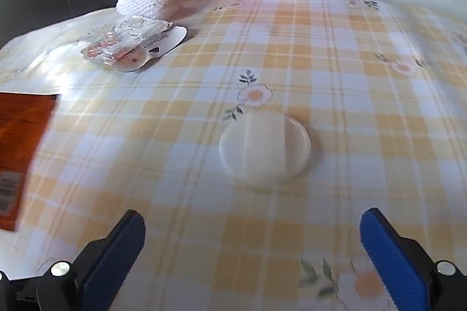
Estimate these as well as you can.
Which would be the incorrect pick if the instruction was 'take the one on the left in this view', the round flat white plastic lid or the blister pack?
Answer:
The round flat white plastic lid.
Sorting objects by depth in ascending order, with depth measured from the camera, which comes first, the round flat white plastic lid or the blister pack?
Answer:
The round flat white plastic lid.
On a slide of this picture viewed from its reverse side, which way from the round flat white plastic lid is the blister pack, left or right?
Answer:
Right.
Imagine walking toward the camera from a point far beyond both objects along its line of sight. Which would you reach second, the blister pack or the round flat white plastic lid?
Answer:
The round flat white plastic lid.
